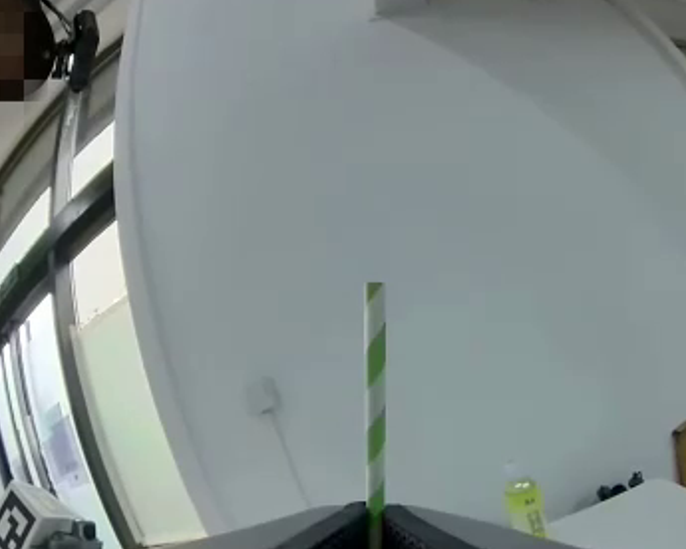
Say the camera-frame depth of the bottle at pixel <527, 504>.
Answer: 31.9 cm.
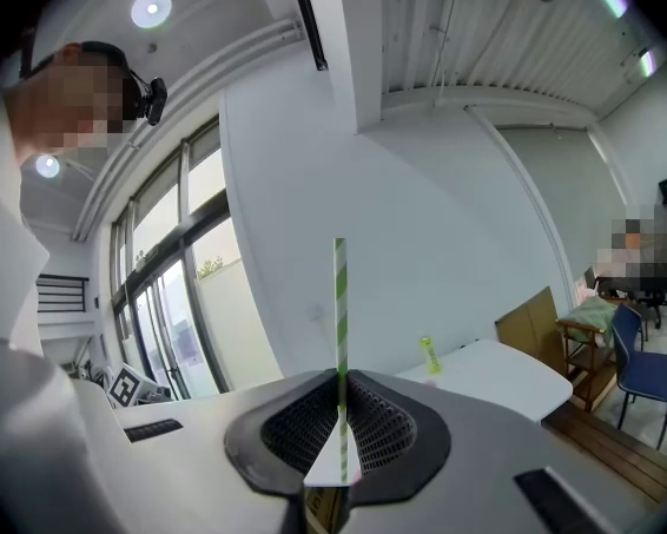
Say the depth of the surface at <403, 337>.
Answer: 94.9 cm.
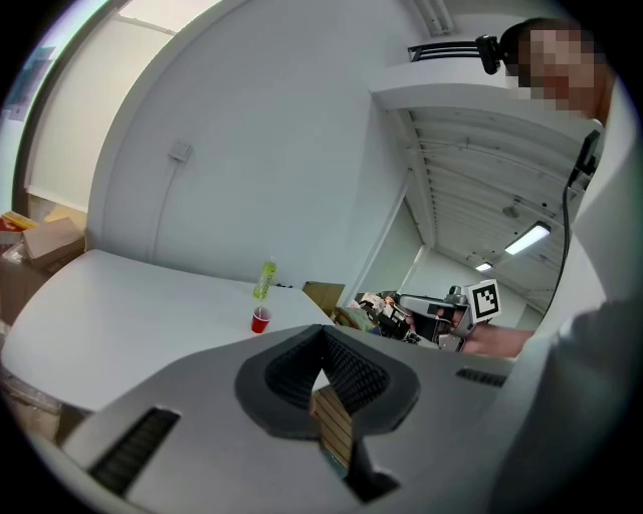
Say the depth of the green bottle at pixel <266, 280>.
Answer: 65.6 cm.
